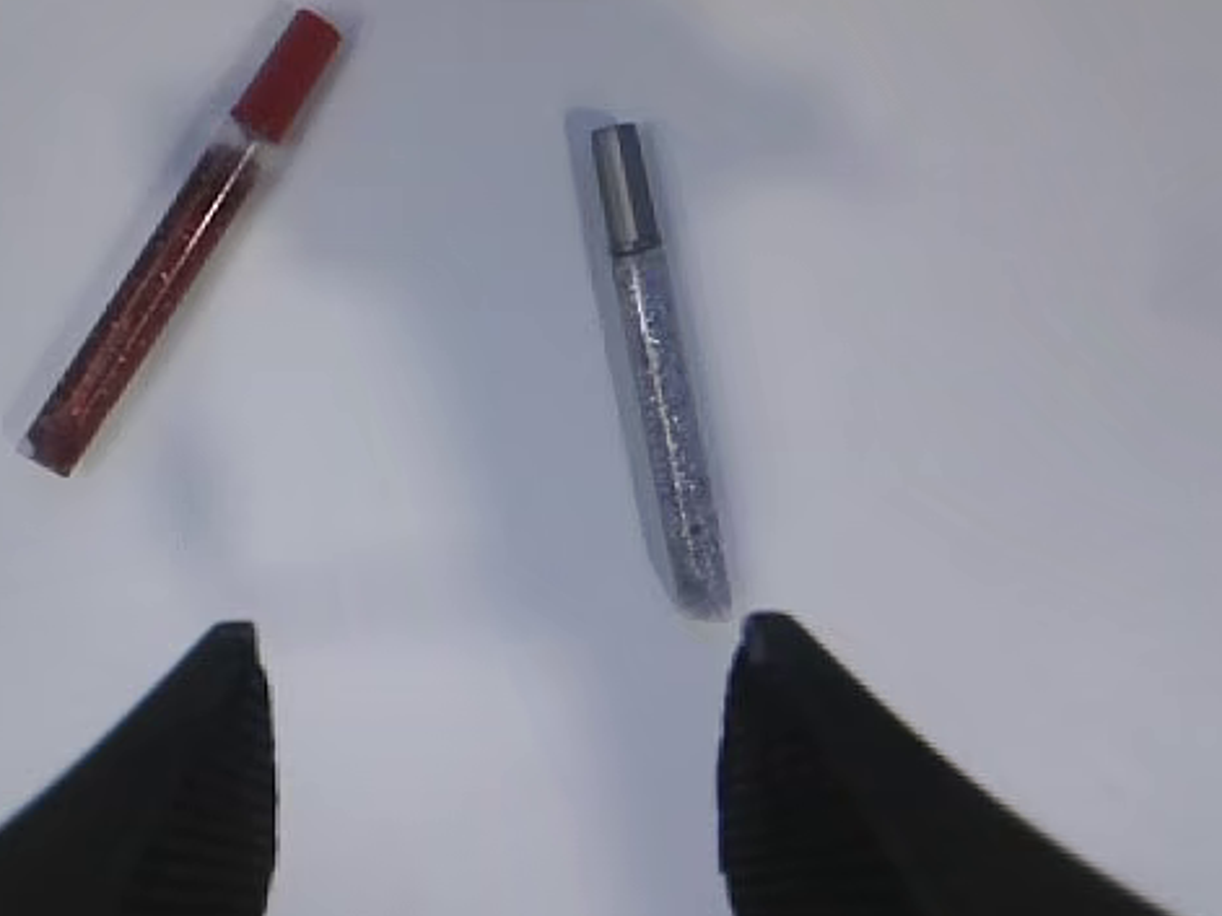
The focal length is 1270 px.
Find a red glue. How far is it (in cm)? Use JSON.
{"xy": [180, 281], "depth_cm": 31.5}
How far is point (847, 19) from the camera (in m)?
0.335
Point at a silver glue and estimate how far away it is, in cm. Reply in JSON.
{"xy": [662, 369], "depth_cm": 32.4}
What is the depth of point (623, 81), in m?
0.331
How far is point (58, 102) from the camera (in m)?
0.321
